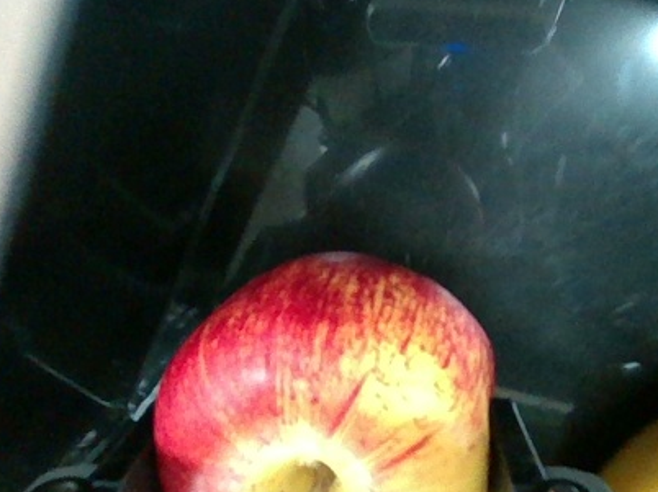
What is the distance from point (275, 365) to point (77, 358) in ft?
0.277

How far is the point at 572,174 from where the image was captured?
18.7 cm

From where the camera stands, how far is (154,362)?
240 mm

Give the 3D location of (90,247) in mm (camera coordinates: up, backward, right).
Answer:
(0, -158, -57)

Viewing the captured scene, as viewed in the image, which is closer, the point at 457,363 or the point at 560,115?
the point at 457,363

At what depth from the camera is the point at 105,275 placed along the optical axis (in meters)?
0.173

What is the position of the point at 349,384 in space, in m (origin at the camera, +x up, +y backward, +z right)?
(-0.025, -0.118, 0.004)

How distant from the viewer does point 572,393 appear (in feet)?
0.696

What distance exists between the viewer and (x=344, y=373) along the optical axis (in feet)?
0.388

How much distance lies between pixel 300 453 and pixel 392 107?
11.0cm

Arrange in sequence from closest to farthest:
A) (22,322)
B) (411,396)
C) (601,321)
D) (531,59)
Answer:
1. (411,396)
2. (22,322)
3. (531,59)
4. (601,321)

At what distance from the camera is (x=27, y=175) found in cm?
12.0

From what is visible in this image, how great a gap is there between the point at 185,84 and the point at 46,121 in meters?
0.054

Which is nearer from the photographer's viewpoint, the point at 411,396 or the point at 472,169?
the point at 411,396

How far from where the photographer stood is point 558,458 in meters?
0.222

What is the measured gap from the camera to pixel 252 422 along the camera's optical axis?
0.121 metres

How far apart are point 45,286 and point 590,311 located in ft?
0.517

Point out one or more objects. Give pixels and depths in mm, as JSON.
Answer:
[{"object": "box floor", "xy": [549, 164], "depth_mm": 188}, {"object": "red-and-yellow streaked apple", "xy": [326, 417], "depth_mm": 119}]
